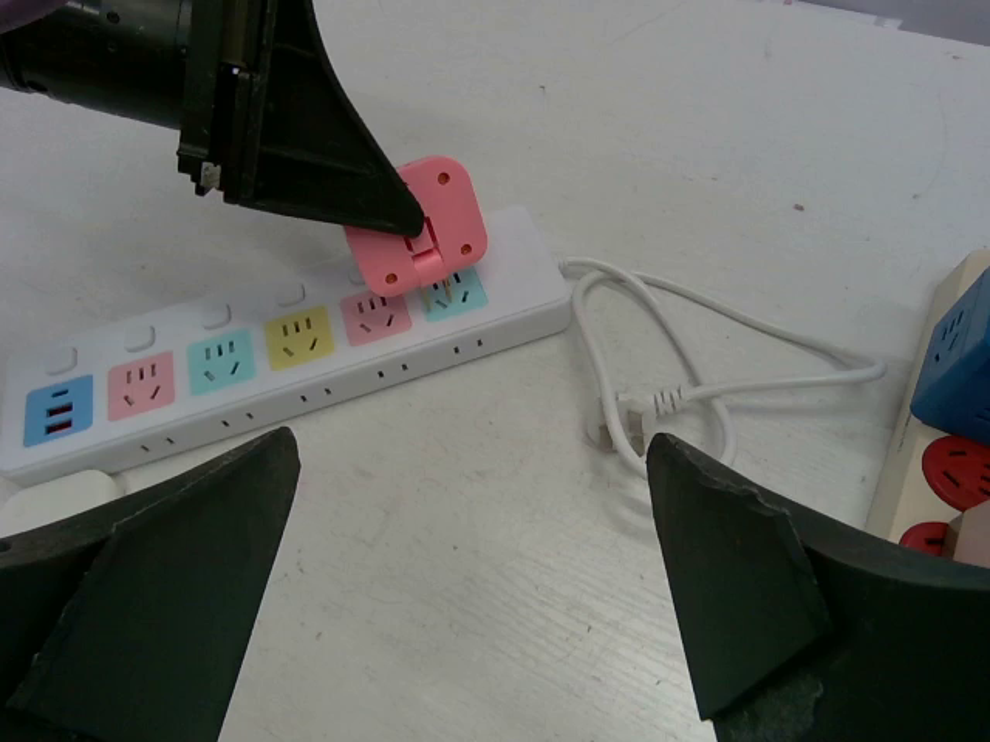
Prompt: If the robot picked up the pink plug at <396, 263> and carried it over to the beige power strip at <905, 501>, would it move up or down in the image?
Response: down

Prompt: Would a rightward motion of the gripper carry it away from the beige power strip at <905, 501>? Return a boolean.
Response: False

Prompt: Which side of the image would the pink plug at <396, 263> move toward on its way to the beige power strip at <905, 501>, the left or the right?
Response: right

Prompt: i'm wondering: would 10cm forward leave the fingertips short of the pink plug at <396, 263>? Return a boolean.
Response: True

